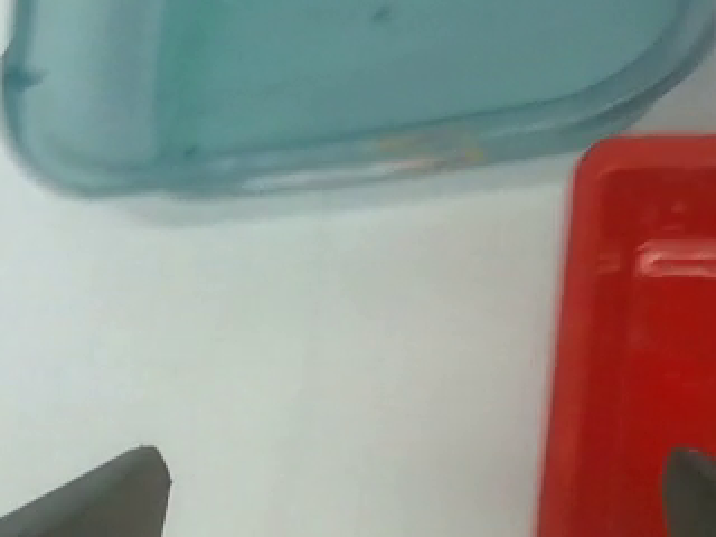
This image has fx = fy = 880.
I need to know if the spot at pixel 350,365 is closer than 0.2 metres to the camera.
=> no
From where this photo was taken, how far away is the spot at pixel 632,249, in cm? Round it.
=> about 39 centimetres
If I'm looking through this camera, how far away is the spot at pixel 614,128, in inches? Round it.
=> about 15 inches
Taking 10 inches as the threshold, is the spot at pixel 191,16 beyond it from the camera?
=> yes
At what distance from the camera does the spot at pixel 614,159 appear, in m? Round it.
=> about 0.34 metres
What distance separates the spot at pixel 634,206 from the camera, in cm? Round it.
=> about 36 centimetres
